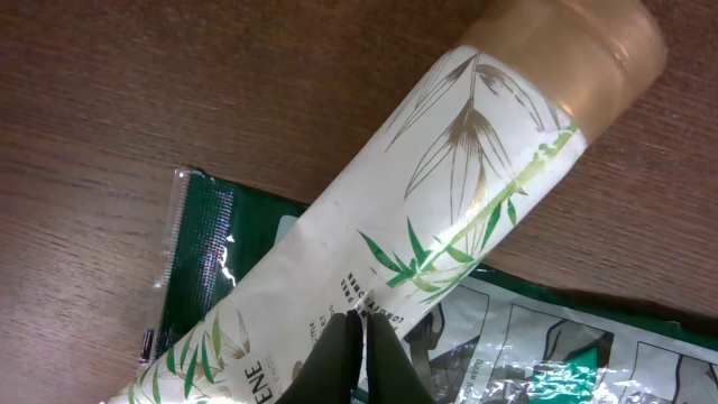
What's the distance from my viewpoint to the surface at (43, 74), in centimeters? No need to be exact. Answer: About 14cm.
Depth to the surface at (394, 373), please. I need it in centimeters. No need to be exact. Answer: About 6cm.
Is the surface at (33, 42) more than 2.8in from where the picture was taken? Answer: Yep.
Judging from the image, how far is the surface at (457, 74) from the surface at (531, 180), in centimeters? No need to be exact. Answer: About 3cm.
